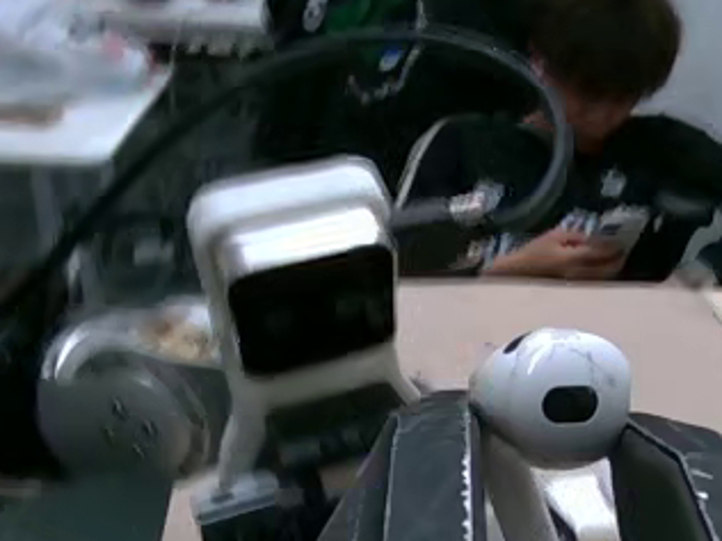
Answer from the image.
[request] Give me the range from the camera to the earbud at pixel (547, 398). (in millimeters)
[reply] 90 millimeters.
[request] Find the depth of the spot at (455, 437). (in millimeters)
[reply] 82 millimeters.
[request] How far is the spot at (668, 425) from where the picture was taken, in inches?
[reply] 3.4 inches.
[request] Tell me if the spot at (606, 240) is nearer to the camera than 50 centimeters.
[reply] Nope.
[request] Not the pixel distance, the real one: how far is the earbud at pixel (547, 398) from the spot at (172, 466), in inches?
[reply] 9.7 inches.
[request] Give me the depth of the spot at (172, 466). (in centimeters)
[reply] 31.7 centimeters.
